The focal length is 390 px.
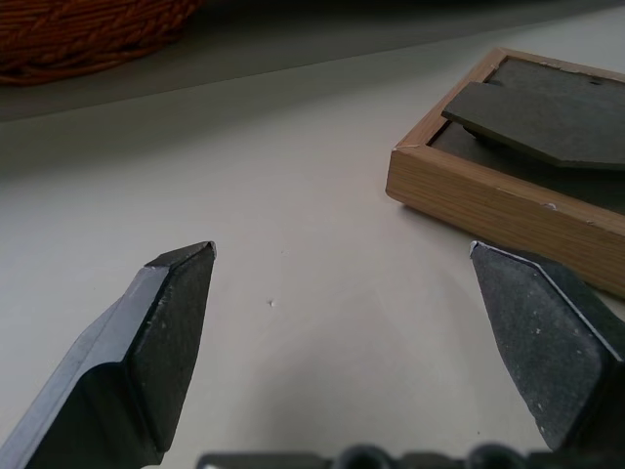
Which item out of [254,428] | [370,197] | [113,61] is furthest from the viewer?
[113,61]

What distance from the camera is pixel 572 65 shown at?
0.209m

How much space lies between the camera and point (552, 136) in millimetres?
137

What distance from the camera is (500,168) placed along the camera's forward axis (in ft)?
0.475

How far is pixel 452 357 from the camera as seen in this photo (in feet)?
0.393

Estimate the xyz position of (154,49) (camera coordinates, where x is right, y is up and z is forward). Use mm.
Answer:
(-104, 123, 250)

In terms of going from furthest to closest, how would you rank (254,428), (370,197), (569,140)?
1. (370,197)
2. (569,140)
3. (254,428)

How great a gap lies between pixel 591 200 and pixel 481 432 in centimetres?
8.6

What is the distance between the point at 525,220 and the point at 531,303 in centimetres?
6.9

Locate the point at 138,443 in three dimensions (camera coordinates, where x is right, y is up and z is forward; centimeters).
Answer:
(-3.0, -3.6, 6.6)

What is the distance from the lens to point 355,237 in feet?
0.520

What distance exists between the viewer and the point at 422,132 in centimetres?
15.9

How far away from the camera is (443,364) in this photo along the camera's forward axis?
11.8 cm

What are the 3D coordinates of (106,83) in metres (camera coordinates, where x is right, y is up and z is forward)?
(-0.128, 0.095, 0.237)

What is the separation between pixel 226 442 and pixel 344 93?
0.201 m

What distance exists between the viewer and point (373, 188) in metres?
0.180

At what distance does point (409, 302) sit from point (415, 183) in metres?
0.047

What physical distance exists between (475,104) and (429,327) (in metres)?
0.092

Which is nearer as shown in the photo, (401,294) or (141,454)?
(141,454)

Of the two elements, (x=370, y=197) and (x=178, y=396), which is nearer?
(x=178, y=396)

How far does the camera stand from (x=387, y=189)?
0.160 meters
